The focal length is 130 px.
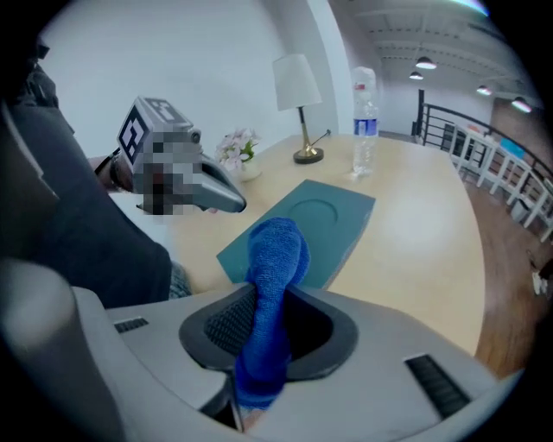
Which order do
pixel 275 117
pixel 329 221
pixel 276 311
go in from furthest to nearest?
pixel 275 117 → pixel 329 221 → pixel 276 311

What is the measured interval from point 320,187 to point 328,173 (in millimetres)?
200

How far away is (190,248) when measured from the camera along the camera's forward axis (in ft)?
1.106

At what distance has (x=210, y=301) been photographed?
66 millimetres

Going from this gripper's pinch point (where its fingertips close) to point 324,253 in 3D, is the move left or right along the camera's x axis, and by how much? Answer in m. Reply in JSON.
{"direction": "right", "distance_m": 0.070}

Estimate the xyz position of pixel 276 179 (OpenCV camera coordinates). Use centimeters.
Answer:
(1.1, -14.8, 45.9)

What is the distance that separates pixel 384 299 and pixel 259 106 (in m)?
0.980

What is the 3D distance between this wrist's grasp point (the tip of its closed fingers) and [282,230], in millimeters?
46

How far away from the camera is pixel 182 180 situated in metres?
0.126

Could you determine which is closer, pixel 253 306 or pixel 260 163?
pixel 253 306

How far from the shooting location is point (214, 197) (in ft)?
0.480

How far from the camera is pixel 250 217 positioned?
0.355 metres

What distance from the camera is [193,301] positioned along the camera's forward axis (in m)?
0.061

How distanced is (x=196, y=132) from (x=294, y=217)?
0.193 m

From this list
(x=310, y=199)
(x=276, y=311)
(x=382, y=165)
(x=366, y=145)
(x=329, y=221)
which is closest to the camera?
(x=276, y=311)

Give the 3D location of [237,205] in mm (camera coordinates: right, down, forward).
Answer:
(-47, -19, 161)

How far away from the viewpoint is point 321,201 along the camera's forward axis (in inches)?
8.55

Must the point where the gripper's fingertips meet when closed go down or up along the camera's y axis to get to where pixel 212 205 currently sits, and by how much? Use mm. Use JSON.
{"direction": "up", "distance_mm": 71}

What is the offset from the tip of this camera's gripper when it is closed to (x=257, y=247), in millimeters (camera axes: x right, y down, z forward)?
(-7, -30, 1)

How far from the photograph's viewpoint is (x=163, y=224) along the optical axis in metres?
0.505

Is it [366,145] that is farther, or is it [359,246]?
[366,145]

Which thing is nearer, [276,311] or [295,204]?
[276,311]

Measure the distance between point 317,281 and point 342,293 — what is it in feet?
0.262

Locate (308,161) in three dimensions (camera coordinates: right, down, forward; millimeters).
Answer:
(133, -227, 474)

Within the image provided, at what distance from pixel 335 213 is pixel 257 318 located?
17.4 centimetres

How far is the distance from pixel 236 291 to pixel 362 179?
0.417 metres

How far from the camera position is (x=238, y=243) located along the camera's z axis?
203 mm
